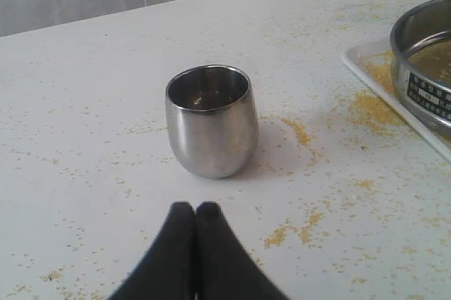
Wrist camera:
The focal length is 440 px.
Between the sieve at <444, 106> and the small steel cup at <230, 119>, how far is it in millimetres? Reply in plain English.
I'd say 165mm.

What's the grasp width for the small steel cup in millimetres? Reply in plain English.
Probably around 68mm.

